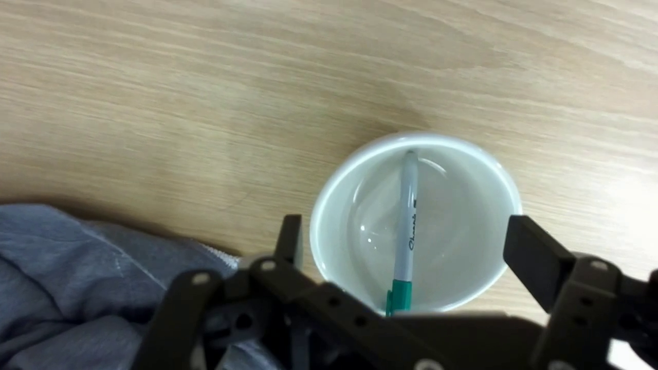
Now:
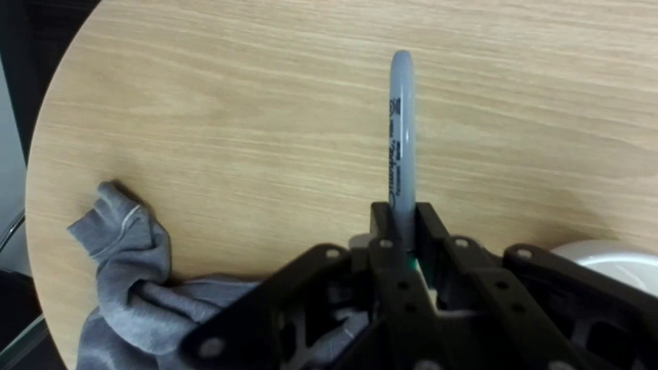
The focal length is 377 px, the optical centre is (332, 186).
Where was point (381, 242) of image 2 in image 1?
on the gripper
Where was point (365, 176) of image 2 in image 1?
[153, 56]
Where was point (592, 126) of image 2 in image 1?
[413, 1]
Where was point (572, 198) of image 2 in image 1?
[395, 92]
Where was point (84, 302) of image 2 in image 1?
out of view
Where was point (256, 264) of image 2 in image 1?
[18, 184]
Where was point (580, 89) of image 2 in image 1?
out of view
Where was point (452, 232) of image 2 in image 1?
[268, 134]
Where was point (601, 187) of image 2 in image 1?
[422, 80]
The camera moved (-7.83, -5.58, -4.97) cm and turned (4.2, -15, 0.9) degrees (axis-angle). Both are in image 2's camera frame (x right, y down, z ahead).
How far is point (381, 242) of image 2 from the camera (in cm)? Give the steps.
Same point in image 1: it moves with the camera, so can't triangulate
Estimated depth ≈ 12.9 cm
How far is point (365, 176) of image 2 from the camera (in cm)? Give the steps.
Same point in image 1: (153, 56)
Lens distortion: small
Corrected for the turn = (153, 56) rotated by (-4.2, 15, -0.9) degrees = (264, 97)
Shift in x = 264 - 365 = -101 px
Pixels from centre = 264 - 332 = -68 px
Depth = (focal length * move right - pixels from centre * move ahead) / shift = (377 * (-7.83) - (-68) * (-4.97)) / (-101) = (-2951.91 - 337.96) / (-101) = -3289.87 / (-101) = 32.6 cm
